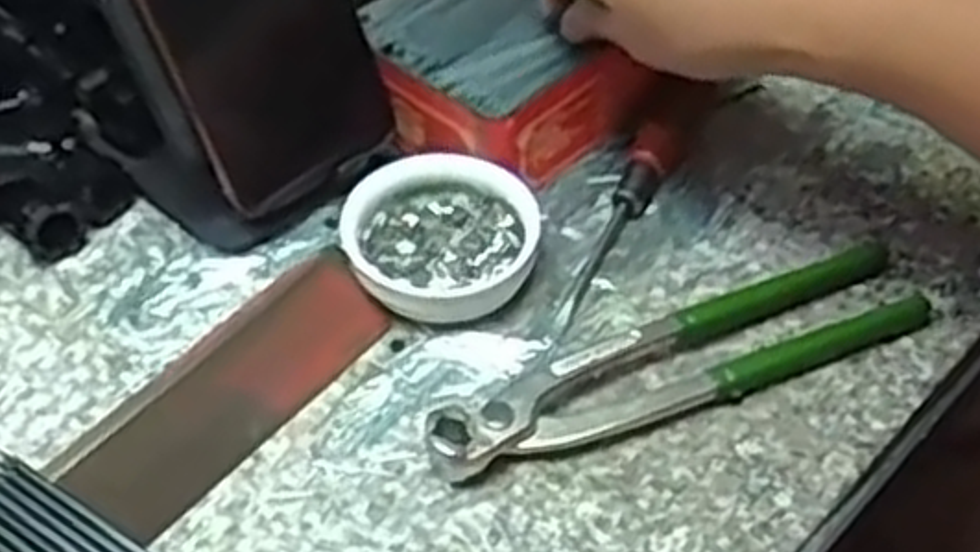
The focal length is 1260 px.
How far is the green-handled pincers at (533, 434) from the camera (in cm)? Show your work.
Edge pixels: (439, 473), (921, 296)
Physical span ≈ 18.9 cm
Apparent span = √((921 − 439)² + (473 − 296)²) = 513 px
Depth = focal length × physical span / apparent span = 1260 × 18.9 / 513 = 46.4 cm
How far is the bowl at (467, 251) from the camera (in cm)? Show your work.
Edge pixels: (337, 231), (542, 231)
Physical span ≈ 7.9 cm
Apparent span = 542 − 337 = 205 px
Depth = focal length × physical span / apparent span = 1260 × 7.9 / 205 = 48.6 cm
